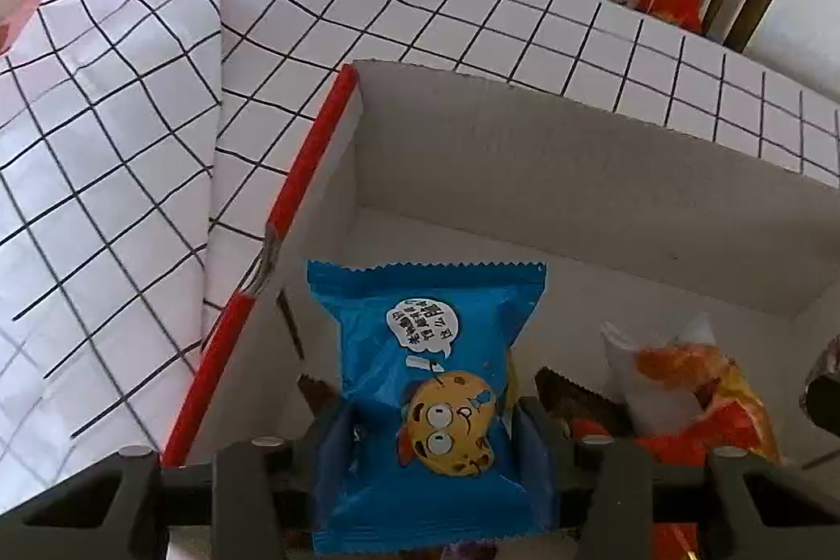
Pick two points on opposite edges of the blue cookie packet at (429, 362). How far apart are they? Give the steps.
True size ≈ 6.9 cm
Endpoints: (427, 264), (433, 545)
Size in the image = √((433 − 427)² + (545 − 264)²) = 281 px
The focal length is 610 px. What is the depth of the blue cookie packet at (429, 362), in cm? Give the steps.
Depth = focal length × true size ÷ size in the image = 610 × 6.9 ÷ 281 = 15.0 cm
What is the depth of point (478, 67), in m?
0.407
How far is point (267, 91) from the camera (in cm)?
38.4
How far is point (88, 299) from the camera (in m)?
0.297
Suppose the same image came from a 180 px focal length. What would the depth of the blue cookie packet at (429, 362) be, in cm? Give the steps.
Depth = focal length × true size ÷ size in the image = 180 × 6.9 ÷ 281 = 4.4 cm
